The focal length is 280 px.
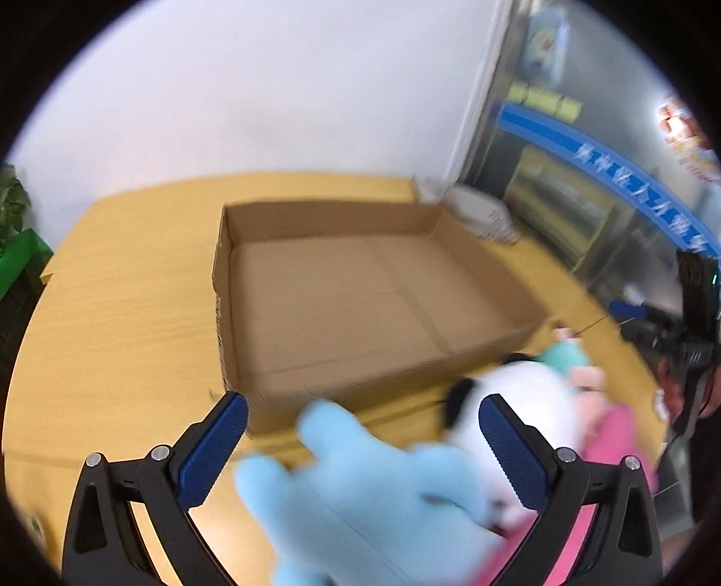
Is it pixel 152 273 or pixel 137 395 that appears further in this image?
pixel 152 273

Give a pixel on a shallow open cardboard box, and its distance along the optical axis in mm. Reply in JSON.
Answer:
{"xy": [343, 310], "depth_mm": 380}

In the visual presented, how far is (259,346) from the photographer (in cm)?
31.3

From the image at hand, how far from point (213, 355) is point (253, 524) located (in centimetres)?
19.9

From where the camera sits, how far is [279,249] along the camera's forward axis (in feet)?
1.465

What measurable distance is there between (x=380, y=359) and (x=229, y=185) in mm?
639

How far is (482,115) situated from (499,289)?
0.830 metres

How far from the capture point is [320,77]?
56.6 centimetres

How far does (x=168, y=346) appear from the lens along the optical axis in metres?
0.289

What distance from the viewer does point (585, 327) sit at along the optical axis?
20.35 inches

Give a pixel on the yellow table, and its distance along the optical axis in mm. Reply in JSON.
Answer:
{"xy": [126, 306], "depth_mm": 310}

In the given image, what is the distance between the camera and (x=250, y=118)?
1.945 ft

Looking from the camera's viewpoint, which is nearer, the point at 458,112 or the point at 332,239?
the point at 332,239

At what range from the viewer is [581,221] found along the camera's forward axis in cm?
64.0

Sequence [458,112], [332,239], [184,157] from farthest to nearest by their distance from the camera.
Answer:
[458,112] → [184,157] → [332,239]

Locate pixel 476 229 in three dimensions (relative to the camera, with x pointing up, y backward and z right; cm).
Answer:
(22.9, -69.2, 32.7)

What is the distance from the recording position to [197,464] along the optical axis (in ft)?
0.214

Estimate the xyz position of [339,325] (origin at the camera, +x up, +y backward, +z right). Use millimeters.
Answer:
(-18, -362, -26)

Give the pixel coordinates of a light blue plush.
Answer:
(361,487)

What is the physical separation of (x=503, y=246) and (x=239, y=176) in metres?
0.798
